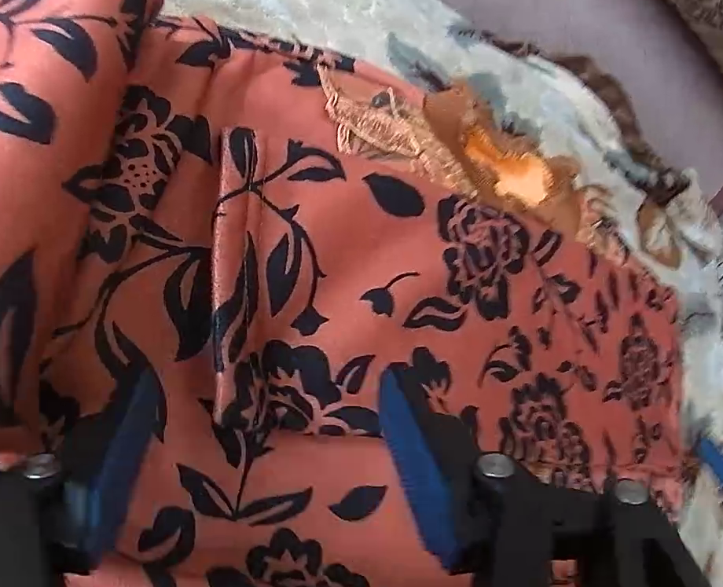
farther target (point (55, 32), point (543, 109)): Point (543, 109)
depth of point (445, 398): 7.7 inches
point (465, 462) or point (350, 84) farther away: Point (350, 84)
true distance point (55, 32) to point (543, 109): 15.8 inches
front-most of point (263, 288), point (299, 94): Point (263, 288)
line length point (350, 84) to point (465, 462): 7.8 inches
